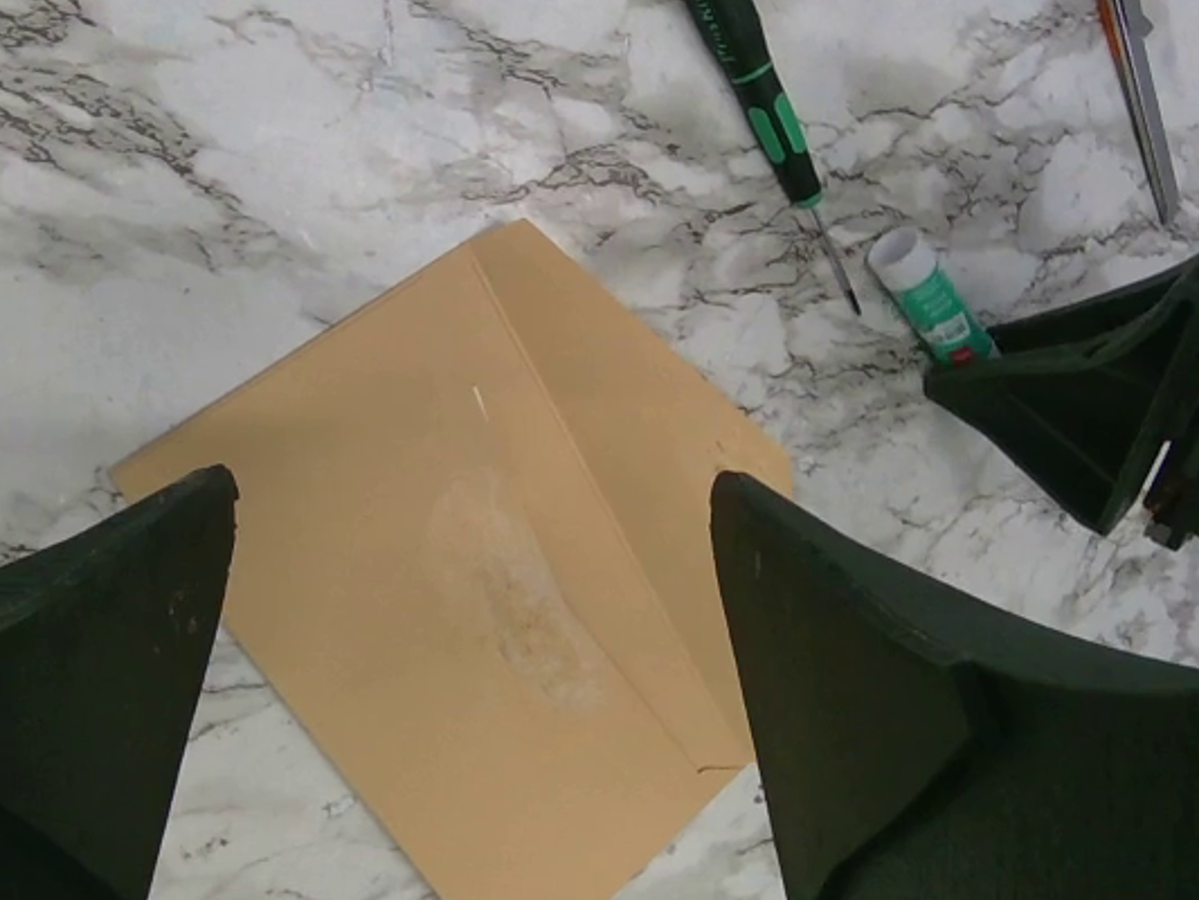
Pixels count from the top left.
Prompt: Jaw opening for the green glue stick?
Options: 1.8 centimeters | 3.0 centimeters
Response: 1.8 centimeters

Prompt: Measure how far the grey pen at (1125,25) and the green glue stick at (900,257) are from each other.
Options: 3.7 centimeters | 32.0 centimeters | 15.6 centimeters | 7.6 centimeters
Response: 15.6 centimeters

